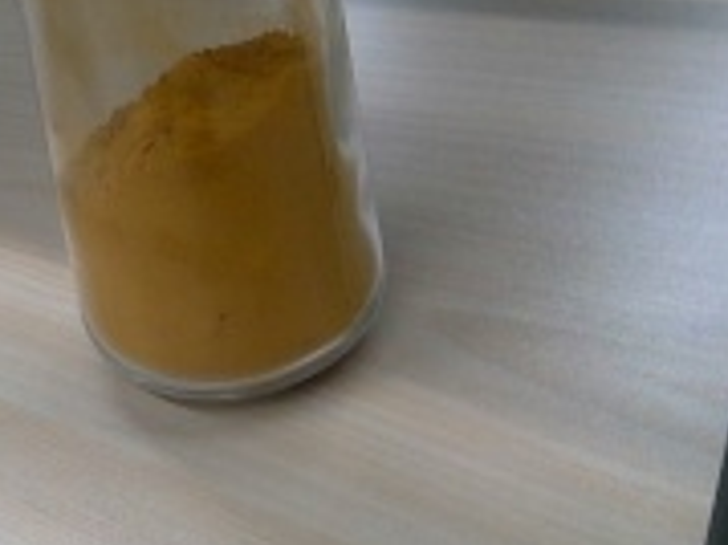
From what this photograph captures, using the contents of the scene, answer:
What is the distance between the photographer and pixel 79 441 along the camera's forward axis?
211 millimetres

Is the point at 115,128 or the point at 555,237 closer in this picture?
the point at 115,128

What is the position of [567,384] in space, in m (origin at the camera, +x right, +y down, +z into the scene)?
(0.048, 0.027, 0.224)

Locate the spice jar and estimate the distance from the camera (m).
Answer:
[205,156], 0.187 m

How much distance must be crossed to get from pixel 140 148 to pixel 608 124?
0.195m

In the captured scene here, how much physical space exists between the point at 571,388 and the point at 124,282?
11.0 cm

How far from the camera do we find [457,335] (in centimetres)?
24.1

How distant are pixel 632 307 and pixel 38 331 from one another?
0.538 ft

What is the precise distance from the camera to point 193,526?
0.621ft

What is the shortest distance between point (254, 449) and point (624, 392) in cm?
8.9

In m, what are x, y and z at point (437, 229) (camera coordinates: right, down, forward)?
(0.021, -0.013, 0.282)

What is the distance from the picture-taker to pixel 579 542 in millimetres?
186

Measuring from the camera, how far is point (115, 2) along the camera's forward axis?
169mm

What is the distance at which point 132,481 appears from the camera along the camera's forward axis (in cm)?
20.0

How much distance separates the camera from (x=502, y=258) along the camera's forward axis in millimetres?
269

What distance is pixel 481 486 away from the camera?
0.198 metres
